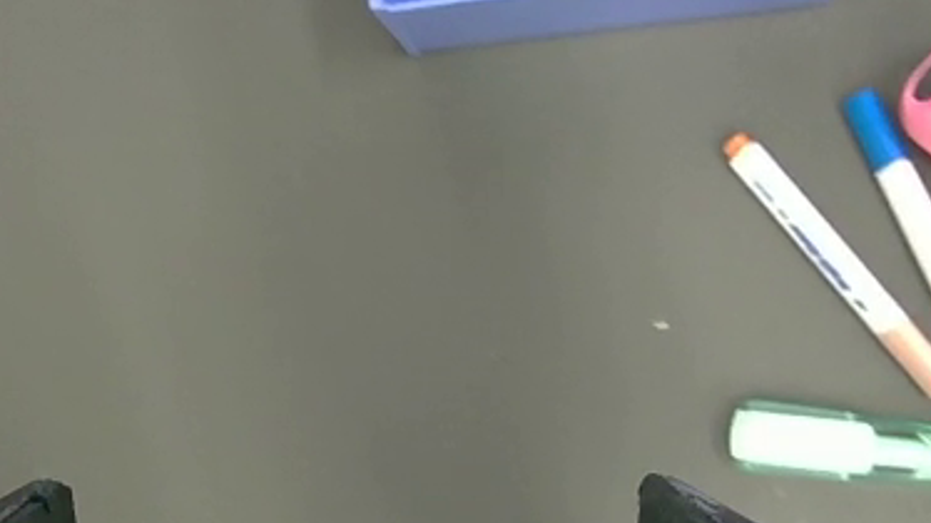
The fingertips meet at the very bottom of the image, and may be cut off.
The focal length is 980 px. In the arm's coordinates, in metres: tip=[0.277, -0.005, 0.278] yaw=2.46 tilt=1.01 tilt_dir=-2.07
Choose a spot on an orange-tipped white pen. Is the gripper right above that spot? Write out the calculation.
Orange-tipped white pen: pixel (755, 163)
Going straight down, the gripper lands at: (532, 491)
Gap right in the picture ~ 0.089 m
Gap up in the picture ~ 0.126 m
Picture right, in the arm's axes = (cos(yaw), sin(yaw)) = (cos(2.46), sin(2.46)) = (-0.777, 0.630)
Picture up, in the arm's axes = (-sin(yaw), cos(yaw)) = (-0.630, -0.777)
Move = gap right * picture right + gap up * picture up = 0.089 * (-0.777, 0.630) + 0.126 * (-0.630, -0.777) = (-0.149, -0.042) m
New position = tip + move = (0.277, -0.005) + (-0.149, -0.042) = (0.128, -0.047) m
Length of the move = sqrt((-0.149)**2 + (-0.042)**2) = 0.155 m
Lined up (within 0.02 m)? 0.155 >= 0.02, so no
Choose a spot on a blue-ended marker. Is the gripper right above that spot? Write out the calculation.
Blue-ended marker: pixel (874, 133)
Going straight down, the gripper lands at: (532, 491)
Gap right in the picture ~ 0.131 m
Gap up in the picture ~ 0.133 m
Picture right, in the arm's axes = (cos(yaw), sin(yaw)) = (cos(2.46), sin(2.46)) = (-0.777, 0.630)
Picture up, in the arm's axes = (-sin(yaw), cos(yaw)) = (-0.630, -0.777)
Move = gap right * picture right + gap up * picture up = 0.131 * (-0.777, 0.630) + 0.133 * (-0.630, -0.777) = (-0.186, -0.021) m
New position = tip + move = (0.277, -0.005) + (-0.186, -0.021) = (0.091, -0.026) m
Length of the move = sqrt((-0.186)**2 + (-0.021)**2) = 0.187 m
Lined up (within 0.02 m)? 0.187 >= 0.02, so no
